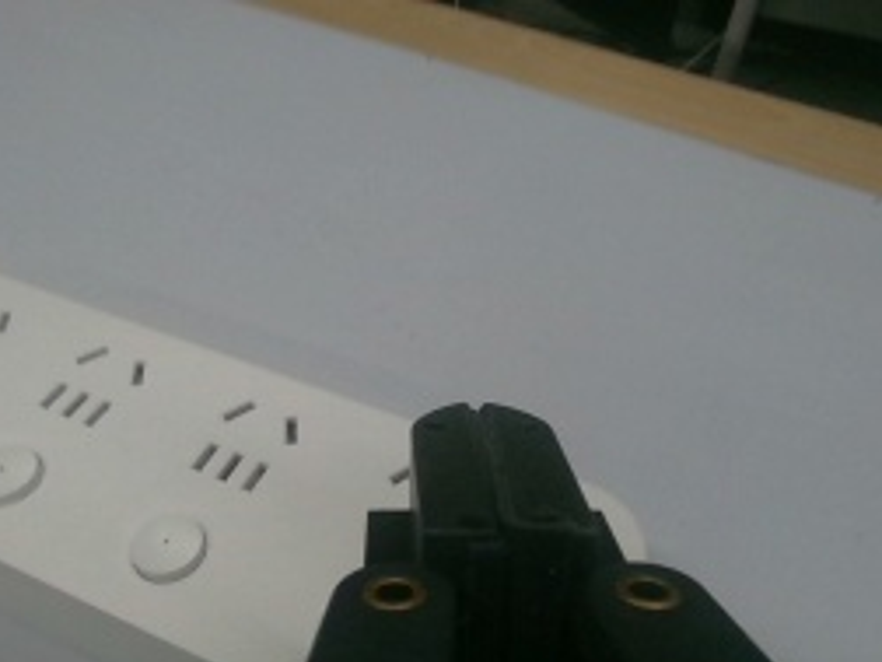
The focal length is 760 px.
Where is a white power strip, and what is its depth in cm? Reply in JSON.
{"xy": [134, 485], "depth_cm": 16.3}
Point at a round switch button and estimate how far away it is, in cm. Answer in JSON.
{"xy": [5, 474], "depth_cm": 16.2}
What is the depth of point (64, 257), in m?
0.261
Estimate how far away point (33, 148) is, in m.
0.306
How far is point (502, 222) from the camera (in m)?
0.278
